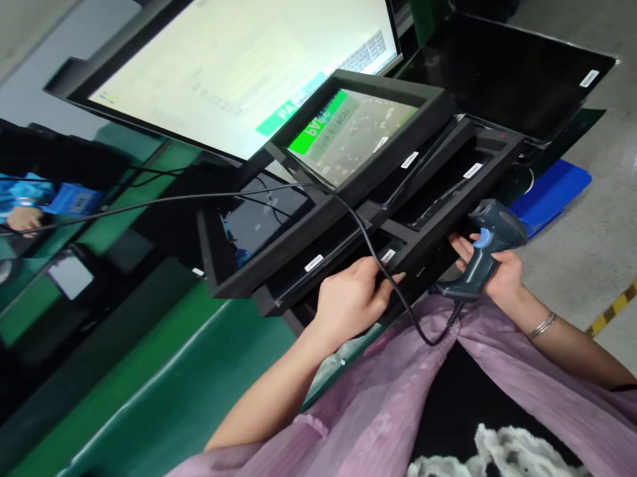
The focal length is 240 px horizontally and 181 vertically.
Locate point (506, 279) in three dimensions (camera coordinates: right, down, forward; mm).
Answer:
(243, 77, 252)

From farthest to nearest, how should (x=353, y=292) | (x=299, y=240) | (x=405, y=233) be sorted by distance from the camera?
(x=299, y=240) → (x=405, y=233) → (x=353, y=292)

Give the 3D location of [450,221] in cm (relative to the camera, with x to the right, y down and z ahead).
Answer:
(15.6, -2.7, 25.9)

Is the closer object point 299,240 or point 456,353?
point 456,353

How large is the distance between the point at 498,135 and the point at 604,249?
121.0 centimetres

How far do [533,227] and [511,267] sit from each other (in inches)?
21.81

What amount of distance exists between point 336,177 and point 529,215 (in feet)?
2.16

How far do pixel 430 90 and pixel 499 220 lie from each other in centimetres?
21.2

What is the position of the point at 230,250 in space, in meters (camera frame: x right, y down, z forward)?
(-0.117, 0.024, 0.440)

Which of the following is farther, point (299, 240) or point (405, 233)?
point (299, 240)

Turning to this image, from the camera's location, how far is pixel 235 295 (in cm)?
38.8

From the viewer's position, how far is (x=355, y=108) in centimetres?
46.2

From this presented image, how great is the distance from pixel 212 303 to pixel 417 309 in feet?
1.95

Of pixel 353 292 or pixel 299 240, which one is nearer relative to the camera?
pixel 353 292

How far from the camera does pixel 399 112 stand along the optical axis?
28.5 cm

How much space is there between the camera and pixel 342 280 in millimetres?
250

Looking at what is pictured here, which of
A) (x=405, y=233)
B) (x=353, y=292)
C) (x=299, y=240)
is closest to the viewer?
(x=353, y=292)

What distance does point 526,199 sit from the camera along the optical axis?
552 mm

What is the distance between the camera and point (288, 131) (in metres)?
0.49

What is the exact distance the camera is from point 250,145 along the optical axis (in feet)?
1.67

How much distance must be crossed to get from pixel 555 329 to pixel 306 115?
599 millimetres

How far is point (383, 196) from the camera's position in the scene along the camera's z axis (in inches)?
11.78

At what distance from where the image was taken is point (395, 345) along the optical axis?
0.34 meters
